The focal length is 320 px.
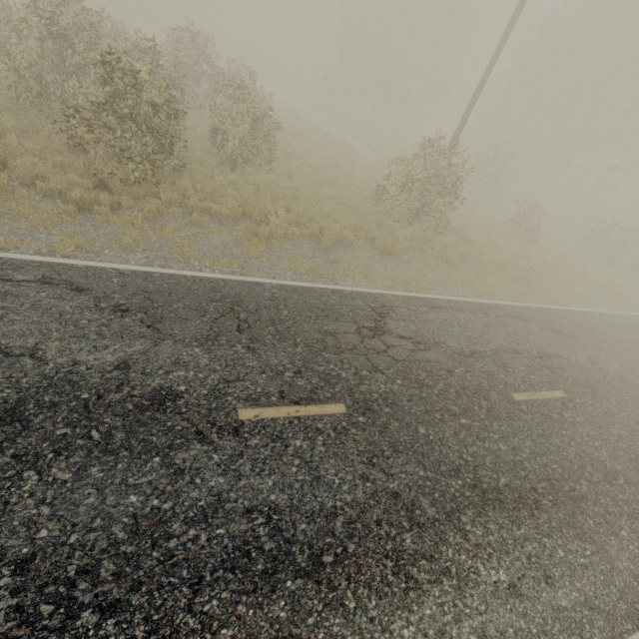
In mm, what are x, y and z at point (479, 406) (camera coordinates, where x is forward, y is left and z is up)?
(6406, -3213, -1752)

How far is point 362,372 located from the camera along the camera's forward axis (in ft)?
20.2

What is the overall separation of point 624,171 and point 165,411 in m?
32.1

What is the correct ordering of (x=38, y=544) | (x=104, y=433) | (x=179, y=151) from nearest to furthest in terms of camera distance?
(x=38, y=544), (x=104, y=433), (x=179, y=151)

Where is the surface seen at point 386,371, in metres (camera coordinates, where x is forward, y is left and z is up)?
(6.37, -1.34, -1.05)

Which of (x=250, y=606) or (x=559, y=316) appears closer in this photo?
(x=250, y=606)

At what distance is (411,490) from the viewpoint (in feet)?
15.4

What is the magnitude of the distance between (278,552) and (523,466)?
14.8 ft

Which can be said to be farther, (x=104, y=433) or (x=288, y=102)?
(x=288, y=102)

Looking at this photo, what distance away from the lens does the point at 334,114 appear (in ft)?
105

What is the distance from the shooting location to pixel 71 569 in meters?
3.07

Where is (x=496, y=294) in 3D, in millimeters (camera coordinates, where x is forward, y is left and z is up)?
(11438, -6344, 911)

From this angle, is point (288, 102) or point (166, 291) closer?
point (166, 291)

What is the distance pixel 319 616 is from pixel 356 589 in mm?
510

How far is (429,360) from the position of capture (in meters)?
7.04

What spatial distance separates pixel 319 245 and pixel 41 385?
7.76 metres

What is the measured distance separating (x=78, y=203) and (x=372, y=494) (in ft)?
29.7

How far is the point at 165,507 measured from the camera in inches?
143

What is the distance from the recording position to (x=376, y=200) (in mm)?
13766

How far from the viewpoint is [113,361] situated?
4.78m

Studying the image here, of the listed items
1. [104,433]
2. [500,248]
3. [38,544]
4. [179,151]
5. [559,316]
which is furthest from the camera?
[500,248]
